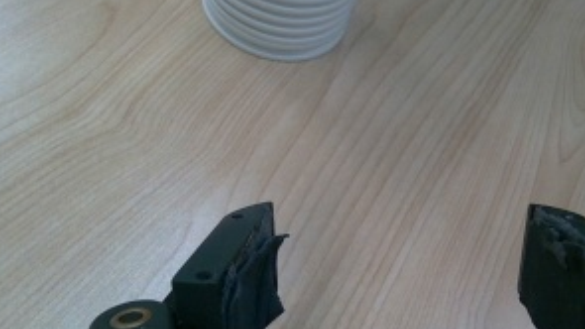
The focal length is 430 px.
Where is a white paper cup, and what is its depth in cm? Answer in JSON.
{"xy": [284, 24], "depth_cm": 18.9}
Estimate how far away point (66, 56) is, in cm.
17.7
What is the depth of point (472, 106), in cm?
22.9
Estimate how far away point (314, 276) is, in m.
0.166
